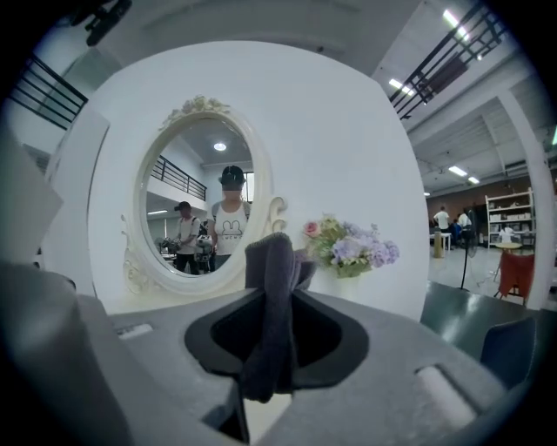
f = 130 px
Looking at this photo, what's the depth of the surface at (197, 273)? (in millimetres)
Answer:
367 millimeters from the camera.
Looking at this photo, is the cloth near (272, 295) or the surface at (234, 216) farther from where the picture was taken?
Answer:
I think the surface at (234, 216).
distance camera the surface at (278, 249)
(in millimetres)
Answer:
It's 117 millimeters away.
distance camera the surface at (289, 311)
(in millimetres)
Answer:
Close to 94 millimeters.
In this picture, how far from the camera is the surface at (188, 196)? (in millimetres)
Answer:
Roughly 393 millimeters from the viewpoint.
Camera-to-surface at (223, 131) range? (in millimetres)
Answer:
Approximately 412 millimeters.
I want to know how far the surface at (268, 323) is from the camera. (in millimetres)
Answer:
It's about 89 millimeters away.
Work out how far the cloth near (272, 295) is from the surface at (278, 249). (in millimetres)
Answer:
Around 40 millimeters, point to point.
